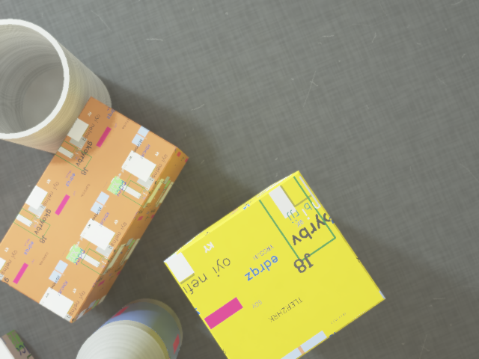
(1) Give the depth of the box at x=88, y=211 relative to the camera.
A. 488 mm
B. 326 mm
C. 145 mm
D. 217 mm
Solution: B
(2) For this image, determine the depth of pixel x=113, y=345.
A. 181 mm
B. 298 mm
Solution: B
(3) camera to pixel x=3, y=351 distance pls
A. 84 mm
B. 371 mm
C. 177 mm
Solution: B
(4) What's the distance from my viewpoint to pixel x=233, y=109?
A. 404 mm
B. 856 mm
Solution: A
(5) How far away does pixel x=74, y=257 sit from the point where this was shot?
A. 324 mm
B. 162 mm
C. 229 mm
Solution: A
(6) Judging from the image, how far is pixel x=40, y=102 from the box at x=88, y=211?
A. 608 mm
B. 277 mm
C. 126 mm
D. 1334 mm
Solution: C
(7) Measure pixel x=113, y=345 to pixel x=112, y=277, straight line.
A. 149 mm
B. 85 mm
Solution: B
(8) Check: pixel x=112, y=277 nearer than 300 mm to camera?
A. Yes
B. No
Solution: B
